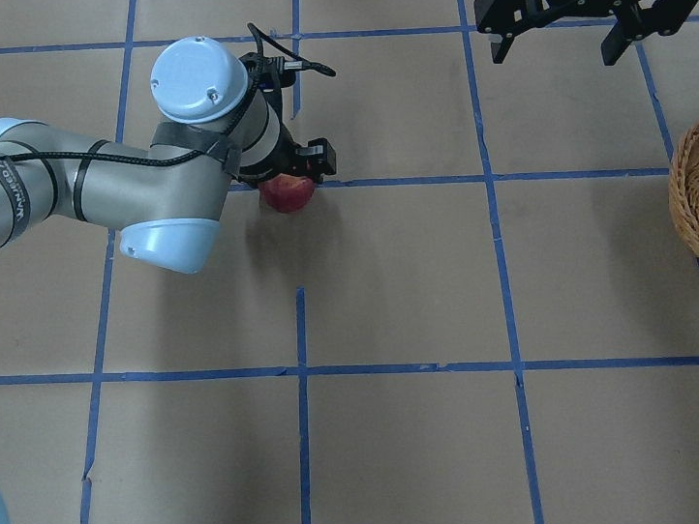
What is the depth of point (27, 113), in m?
0.952
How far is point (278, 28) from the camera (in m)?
0.987
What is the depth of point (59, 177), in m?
0.564
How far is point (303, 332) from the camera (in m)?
0.800
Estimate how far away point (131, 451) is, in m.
0.759
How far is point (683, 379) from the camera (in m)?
0.761
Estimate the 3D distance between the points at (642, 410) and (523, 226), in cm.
24.1
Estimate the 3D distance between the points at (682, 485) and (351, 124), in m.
0.559
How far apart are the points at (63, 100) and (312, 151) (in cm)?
41.2
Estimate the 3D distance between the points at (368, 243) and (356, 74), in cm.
25.2
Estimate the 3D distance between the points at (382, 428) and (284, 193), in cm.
29.3
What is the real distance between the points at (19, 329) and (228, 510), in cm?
33.2
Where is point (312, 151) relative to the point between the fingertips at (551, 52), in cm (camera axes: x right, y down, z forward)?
-19.1, 7.0, 18.5
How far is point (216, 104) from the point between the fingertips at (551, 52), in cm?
28.1
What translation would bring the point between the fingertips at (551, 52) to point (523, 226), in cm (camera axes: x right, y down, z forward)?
7.6, 15.8, 28.1
